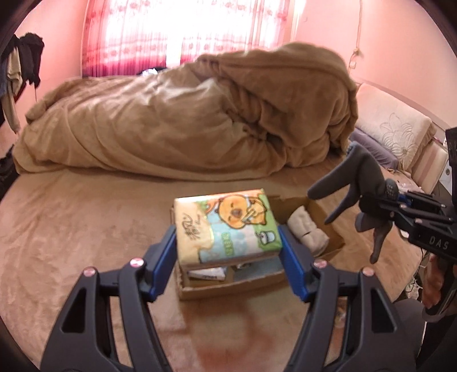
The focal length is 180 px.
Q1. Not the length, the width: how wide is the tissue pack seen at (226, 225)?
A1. 0.062 m

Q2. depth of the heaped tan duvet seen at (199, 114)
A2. 0.341 m

